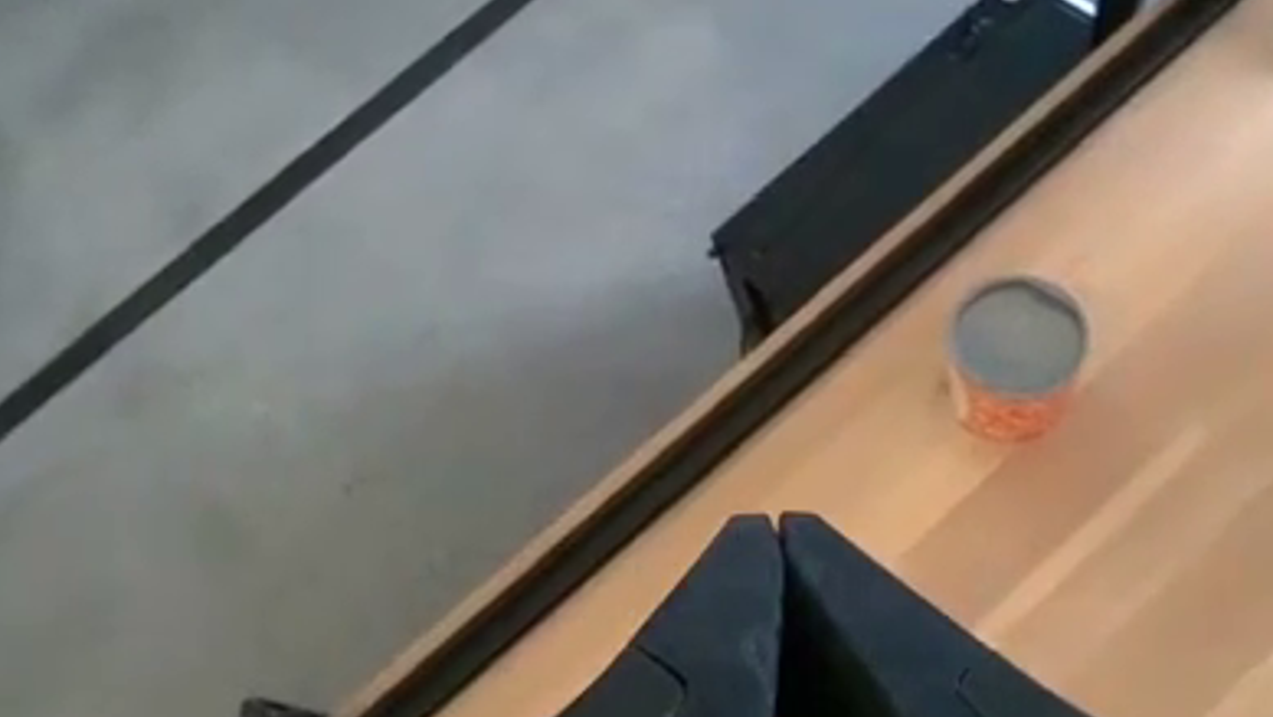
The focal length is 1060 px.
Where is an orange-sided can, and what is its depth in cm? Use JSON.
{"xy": [1022, 329], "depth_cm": 50.3}
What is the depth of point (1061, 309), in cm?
50.1
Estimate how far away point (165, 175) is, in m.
1.96
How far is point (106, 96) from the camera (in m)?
2.09
